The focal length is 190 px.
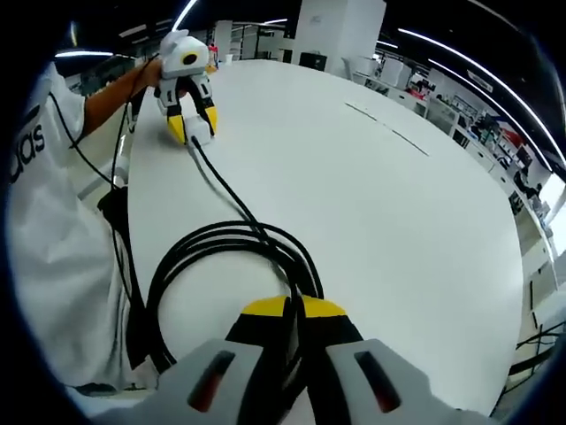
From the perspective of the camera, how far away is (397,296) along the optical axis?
0.142 meters

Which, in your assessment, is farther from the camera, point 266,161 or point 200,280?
point 266,161

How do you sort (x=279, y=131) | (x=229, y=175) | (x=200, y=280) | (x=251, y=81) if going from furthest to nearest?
(x=251, y=81)
(x=279, y=131)
(x=229, y=175)
(x=200, y=280)

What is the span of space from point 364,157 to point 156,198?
308 millimetres

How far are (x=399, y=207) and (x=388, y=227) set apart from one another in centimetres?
4.5

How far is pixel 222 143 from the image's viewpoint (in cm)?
25.3

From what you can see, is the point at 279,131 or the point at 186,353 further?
the point at 279,131

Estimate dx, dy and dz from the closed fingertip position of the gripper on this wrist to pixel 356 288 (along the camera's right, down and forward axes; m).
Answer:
(0.044, 0.006, 0.017)

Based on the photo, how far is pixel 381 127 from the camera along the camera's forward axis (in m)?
0.405

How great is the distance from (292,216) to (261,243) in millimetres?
45

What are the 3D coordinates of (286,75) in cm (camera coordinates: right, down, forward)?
(-2.8, -68.9, 73.0)

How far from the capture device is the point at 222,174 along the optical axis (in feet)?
0.688

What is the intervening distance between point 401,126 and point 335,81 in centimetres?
61.3

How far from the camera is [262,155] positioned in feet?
0.799

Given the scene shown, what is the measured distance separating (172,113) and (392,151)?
1.303 feet

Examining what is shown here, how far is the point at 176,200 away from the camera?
17.6cm

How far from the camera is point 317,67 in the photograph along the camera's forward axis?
86.85 inches

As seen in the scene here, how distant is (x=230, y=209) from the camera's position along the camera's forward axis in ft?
0.587

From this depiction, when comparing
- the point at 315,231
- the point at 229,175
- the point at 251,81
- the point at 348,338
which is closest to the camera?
the point at 348,338

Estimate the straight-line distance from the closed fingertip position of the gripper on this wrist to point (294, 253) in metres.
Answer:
0.035

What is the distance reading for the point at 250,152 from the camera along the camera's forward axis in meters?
0.245

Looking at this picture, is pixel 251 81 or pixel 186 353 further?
pixel 251 81

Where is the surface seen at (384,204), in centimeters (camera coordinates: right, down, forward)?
(11.6, -1.5, 21.7)

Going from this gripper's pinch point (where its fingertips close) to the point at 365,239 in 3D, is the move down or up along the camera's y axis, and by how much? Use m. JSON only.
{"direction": "up", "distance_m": 0.031}

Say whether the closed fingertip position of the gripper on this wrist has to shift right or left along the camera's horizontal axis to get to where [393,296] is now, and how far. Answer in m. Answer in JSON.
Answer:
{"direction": "right", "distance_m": 0.081}

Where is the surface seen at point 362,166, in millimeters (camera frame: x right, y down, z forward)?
(105, -74, 262)

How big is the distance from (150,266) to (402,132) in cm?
61.0
